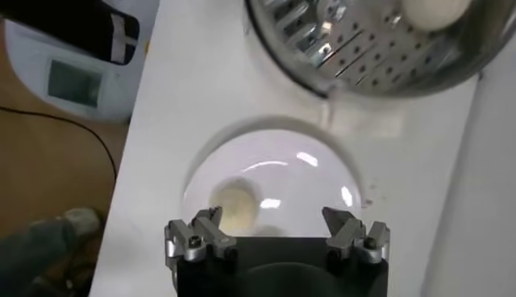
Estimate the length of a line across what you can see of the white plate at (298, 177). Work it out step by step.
Actual size ≈ 28.2 cm
Opposite edges: (190, 181), (356, 184)
Size in the image = √((356 − 190)² + (184 − 181)²) = 166 px
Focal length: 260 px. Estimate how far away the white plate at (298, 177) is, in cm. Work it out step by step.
Depth = focal length × actual size ÷ size in the image = 260 × 28.2 ÷ 166 = 44.2 cm
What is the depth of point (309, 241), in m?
0.158
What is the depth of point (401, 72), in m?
0.325
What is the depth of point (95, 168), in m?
1.199
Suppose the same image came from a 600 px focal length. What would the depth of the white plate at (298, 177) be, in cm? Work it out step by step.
Depth = focal length × actual size ÷ size in the image = 600 × 28.2 ÷ 166 = 101.9 cm
